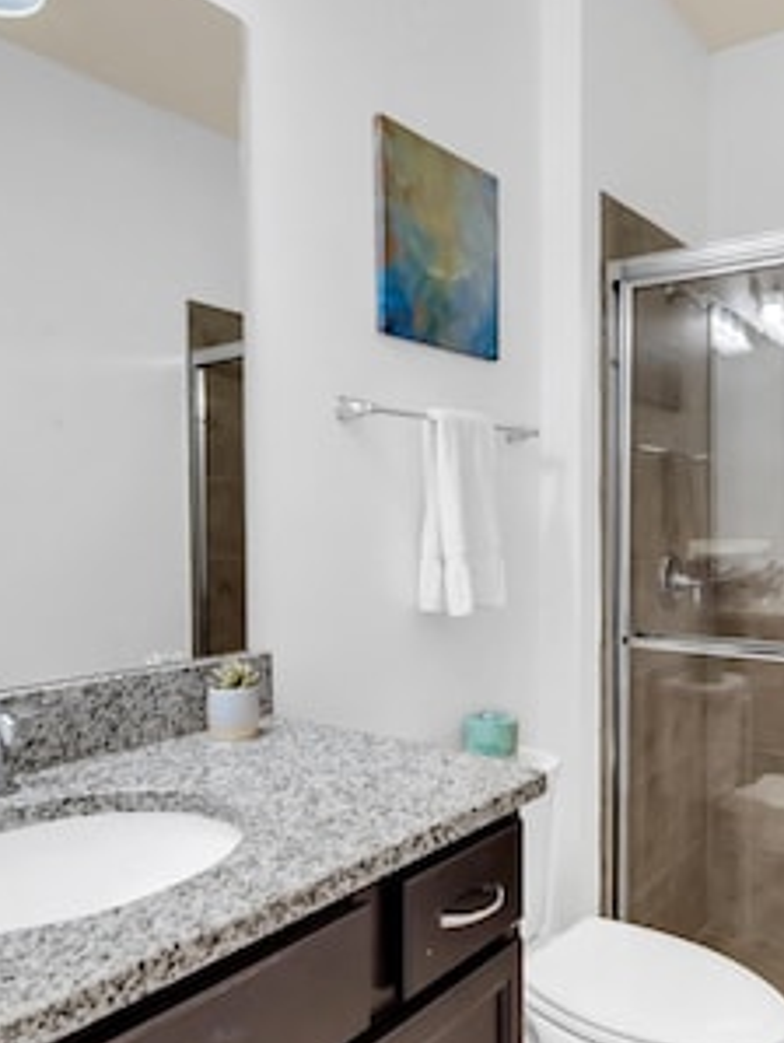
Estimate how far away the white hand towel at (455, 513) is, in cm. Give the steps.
Edges: (465, 413), (460, 617)
True size ≈ 38.9 cm
Size in the image = √((465 - 460)² + (617 - 413)²) = 204 px
Focal length ≈ 890 px
Distance = focal length × true size / size in the image = 890 × 38.9 / 204 = 169.7 cm
